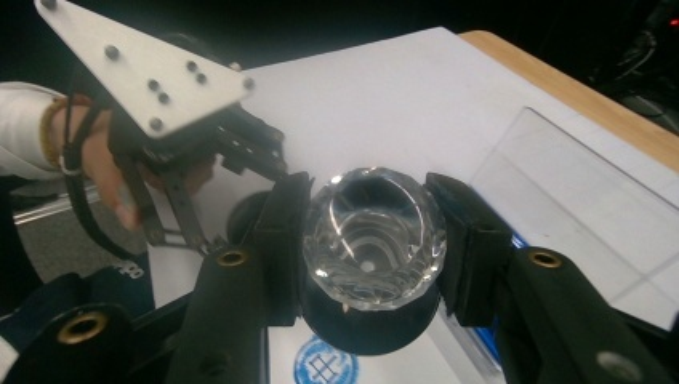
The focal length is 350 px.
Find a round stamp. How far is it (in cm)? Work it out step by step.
Location: (325, 365)
Opposite edges: (297, 360), (356, 360)
Size in the image = 356 - 297 = 59 px
Actual size ~ 4.0 cm
Distance = focal length * actual size / size in the image = 350 * 4.0 / 59 = 23.7 cm
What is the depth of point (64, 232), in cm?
108.6
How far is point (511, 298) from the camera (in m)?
0.070
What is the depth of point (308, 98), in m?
0.439
